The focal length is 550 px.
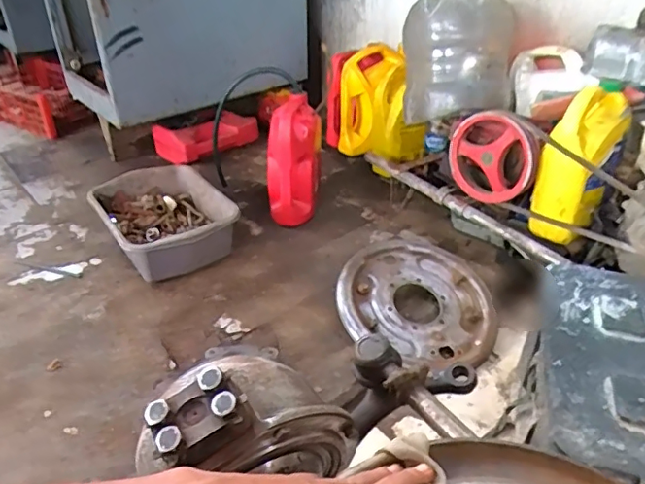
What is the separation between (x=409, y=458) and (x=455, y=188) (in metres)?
0.860

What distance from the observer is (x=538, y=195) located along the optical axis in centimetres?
104.6

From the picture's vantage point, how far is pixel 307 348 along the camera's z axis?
3.213 ft

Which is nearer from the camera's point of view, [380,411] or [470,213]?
[380,411]

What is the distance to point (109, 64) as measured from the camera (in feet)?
3.748

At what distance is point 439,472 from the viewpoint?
1.269ft

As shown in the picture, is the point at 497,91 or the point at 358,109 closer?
the point at 497,91

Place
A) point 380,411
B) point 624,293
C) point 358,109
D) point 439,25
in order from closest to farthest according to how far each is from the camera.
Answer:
point 380,411
point 624,293
point 439,25
point 358,109

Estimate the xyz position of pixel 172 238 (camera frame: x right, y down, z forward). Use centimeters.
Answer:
(-29.3, -0.7, 105.0)

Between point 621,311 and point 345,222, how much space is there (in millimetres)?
651

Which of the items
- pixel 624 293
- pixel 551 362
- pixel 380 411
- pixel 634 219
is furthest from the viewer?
pixel 634 219

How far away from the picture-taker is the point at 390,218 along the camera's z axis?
1.285m

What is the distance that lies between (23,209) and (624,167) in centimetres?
127.3

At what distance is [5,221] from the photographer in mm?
1206

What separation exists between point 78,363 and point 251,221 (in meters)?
0.525

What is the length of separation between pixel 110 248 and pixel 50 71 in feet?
2.291

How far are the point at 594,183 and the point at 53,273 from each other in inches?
41.54

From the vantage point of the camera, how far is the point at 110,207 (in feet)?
3.873

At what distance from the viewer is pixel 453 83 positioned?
1.133 meters

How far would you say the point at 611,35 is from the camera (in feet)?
3.278

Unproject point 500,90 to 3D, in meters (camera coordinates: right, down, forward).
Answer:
(0.365, -0.310, 1.143)

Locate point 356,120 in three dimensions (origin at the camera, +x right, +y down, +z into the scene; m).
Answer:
(0.090, -0.321, 1.444)

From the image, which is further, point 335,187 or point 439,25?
point 335,187
